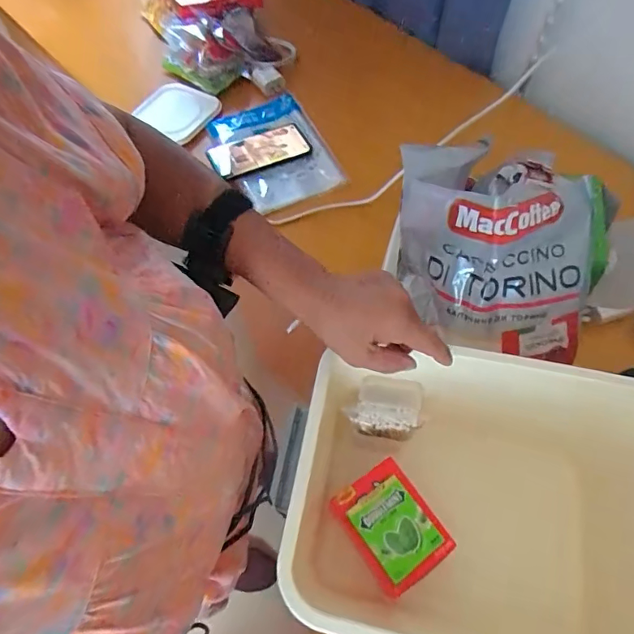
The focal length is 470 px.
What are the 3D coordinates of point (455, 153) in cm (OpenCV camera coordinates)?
(14.2, -16.9, 48.7)

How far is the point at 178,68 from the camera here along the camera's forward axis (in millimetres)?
827

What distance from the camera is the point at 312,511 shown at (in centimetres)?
49.8

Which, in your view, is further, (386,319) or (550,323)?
(550,323)

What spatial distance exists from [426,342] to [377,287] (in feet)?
0.189

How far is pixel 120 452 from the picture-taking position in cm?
24.7

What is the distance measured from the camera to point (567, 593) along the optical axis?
44.4 centimetres

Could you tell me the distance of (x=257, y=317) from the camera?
2.143ft

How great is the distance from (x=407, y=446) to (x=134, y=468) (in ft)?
1.314

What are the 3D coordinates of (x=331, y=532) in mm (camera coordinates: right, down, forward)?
(17, 243, 532)

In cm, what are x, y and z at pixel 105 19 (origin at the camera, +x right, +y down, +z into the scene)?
(-58.6, -82.6, 131.5)

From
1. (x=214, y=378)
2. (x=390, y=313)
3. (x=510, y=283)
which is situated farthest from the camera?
(x=510, y=283)

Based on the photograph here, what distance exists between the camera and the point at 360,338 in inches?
14.39

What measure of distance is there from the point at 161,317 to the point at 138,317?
17 millimetres

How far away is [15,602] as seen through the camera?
197 mm

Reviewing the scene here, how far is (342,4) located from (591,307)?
81.8 centimetres

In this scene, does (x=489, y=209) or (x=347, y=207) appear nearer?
(x=489, y=209)

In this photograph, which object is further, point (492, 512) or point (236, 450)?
point (492, 512)

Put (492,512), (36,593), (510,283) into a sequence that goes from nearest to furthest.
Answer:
(36,593) → (510,283) → (492,512)

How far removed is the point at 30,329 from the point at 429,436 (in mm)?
481

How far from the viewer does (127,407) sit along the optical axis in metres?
0.249

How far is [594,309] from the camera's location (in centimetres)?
60.3

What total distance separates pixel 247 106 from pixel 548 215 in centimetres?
56.0
